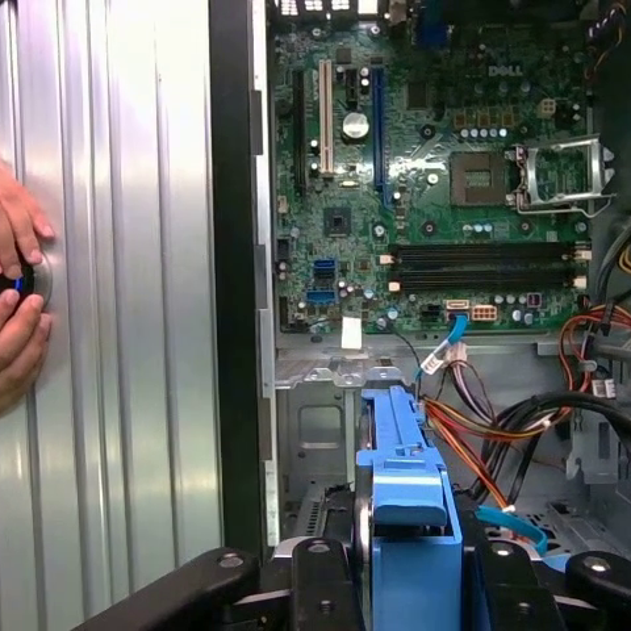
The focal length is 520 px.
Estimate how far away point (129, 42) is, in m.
0.421
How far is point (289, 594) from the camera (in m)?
0.104
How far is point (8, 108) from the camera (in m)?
0.423
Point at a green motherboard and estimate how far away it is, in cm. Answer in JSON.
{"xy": [413, 180], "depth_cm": 40.7}
